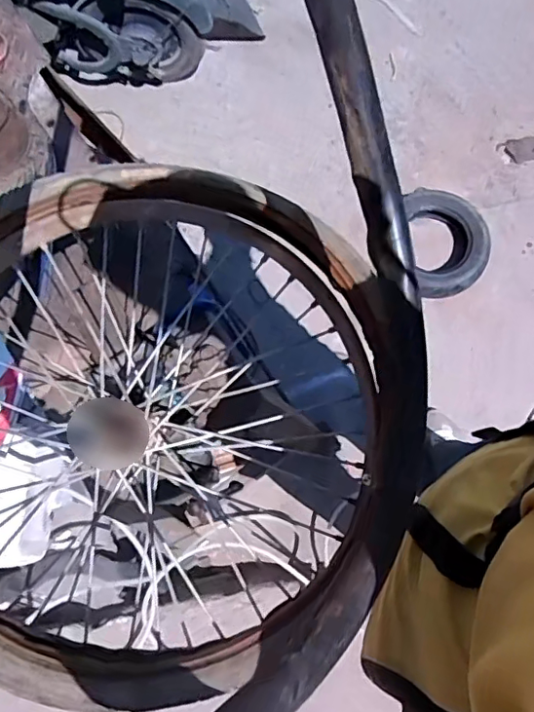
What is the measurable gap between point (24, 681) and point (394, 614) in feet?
1.134

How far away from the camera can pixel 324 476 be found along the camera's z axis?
54.53 inches

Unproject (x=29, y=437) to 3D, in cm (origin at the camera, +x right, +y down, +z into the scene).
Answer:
(-45.6, 15.9, 109.8)

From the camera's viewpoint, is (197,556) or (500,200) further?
(500,200)

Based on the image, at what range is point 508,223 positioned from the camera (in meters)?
1.549

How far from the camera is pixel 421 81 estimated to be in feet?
5.562

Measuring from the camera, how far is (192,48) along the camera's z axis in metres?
1.609

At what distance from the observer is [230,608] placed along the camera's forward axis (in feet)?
3.956

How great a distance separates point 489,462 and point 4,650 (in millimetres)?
481

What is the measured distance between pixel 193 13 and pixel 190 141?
333mm

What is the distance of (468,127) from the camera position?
167.5cm

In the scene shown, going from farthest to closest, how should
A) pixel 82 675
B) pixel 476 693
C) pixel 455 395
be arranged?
pixel 455 395, pixel 82 675, pixel 476 693

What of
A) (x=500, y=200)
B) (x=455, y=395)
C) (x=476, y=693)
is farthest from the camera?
(x=500, y=200)

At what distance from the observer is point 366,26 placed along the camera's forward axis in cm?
171.6

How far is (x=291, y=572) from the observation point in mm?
1256

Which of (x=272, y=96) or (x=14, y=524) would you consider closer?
(x=14, y=524)

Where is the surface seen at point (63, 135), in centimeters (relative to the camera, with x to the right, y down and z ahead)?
(-33.3, -36.6, 93.6)

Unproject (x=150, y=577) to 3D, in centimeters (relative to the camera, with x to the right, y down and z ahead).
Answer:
(-25.3, 48.9, 123.1)

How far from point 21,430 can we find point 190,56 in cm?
118.2

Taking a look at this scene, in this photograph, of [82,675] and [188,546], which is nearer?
[82,675]

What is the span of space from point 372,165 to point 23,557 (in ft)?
3.444

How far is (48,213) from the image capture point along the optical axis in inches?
24.09

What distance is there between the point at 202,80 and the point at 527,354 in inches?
49.89
